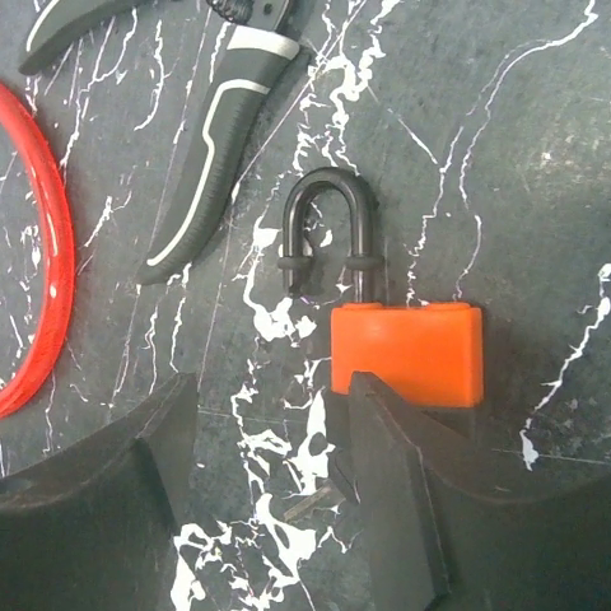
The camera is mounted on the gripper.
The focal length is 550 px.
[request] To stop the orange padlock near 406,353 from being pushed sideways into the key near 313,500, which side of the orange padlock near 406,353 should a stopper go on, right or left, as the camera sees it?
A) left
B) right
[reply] A
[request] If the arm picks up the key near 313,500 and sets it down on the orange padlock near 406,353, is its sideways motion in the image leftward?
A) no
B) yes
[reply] A
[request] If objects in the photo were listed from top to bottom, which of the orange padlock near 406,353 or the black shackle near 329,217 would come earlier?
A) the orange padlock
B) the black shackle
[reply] B
